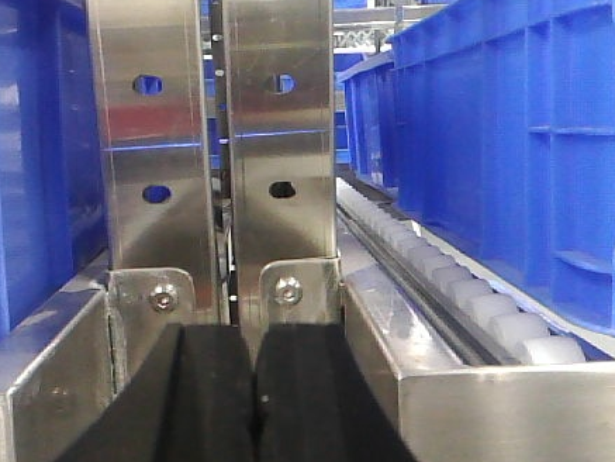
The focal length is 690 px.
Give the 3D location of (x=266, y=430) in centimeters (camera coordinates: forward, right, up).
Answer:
(8.3, -0.5, -2.3)

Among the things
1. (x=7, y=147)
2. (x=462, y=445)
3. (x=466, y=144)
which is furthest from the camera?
(x=466, y=144)

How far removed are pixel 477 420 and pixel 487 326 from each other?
0.18 metres

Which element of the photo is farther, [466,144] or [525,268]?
[466,144]

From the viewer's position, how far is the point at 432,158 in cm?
51.2

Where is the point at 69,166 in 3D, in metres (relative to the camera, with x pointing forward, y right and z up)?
(0.353, -0.124, 0.033)

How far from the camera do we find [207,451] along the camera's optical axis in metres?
0.08

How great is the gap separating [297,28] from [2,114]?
124 mm

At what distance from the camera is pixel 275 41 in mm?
289

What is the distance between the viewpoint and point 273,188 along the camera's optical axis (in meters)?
0.30

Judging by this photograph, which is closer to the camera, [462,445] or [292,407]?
[292,407]

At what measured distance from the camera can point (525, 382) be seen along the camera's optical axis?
0.711 feet

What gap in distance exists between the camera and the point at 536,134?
0.32 metres

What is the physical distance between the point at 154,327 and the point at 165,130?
0.09m

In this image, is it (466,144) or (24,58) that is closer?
(24,58)

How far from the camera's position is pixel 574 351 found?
0.32 metres

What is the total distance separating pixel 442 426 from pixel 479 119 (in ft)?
0.69

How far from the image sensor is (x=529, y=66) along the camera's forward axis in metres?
0.32

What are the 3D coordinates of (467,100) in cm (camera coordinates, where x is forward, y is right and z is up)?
(40.0, 9.0, 7.4)

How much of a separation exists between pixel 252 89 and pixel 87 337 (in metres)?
0.12

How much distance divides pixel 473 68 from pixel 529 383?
215mm

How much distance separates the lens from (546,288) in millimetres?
319

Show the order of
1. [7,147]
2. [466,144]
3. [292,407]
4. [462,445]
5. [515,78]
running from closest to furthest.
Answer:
[292,407] < [462,445] < [7,147] < [515,78] < [466,144]
